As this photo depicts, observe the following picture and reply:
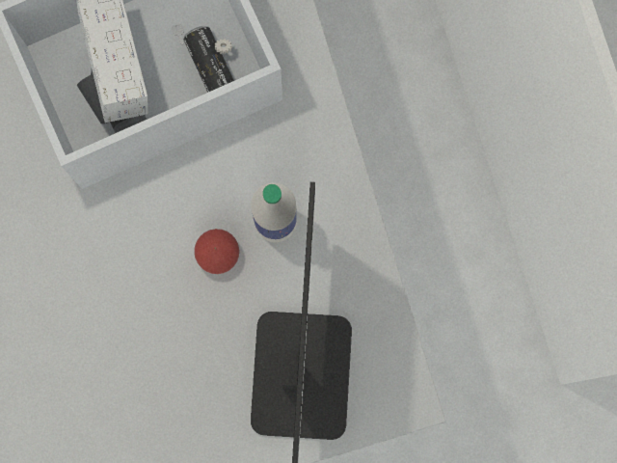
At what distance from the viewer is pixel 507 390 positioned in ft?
10.278

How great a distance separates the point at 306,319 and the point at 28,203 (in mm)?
732

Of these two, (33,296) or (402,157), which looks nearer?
(33,296)

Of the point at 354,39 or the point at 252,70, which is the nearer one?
the point at 252,70

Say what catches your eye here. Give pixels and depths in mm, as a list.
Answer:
- box [113,59]: 2332 mm
- bottle [274,212]: 2274 mm

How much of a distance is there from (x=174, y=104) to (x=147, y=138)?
18.1 cm

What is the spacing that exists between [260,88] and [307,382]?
0.525 meters

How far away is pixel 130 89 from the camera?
2315 mm

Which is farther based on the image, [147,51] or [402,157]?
[402,157]

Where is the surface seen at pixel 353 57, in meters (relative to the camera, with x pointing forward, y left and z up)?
(3.243, -0.105, 0.409)

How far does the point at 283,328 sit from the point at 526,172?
2.222 feet

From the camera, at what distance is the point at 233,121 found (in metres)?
2.523

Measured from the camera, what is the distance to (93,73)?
2.367 m

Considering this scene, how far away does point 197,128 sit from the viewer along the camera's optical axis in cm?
245.8

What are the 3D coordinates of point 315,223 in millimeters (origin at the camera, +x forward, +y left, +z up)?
(2503, -13, 15)

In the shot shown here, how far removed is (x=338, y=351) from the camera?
2.459m

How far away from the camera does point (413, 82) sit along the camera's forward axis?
3.235m

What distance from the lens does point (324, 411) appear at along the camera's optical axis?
8.018 feet
